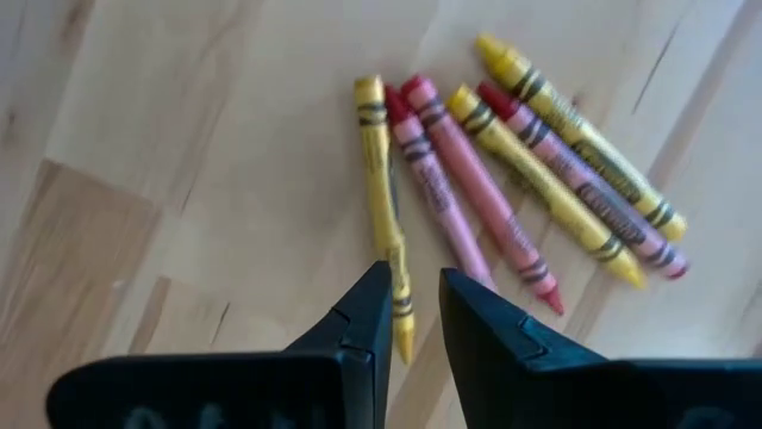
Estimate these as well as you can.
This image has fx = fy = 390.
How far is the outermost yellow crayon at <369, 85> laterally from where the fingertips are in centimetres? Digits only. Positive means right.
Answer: -1.6
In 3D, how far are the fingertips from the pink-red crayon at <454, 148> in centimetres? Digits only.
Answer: 4.1
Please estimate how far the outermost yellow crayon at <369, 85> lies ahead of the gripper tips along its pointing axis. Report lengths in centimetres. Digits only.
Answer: 2.5
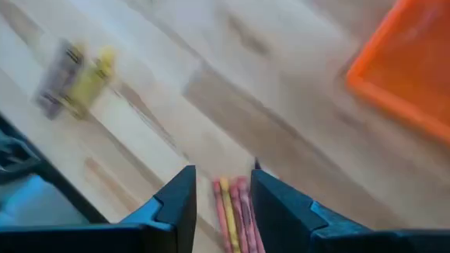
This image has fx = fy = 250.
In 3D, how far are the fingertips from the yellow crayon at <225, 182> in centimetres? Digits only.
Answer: 14.8
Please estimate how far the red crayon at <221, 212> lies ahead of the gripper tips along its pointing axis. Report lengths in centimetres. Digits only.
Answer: 11.7
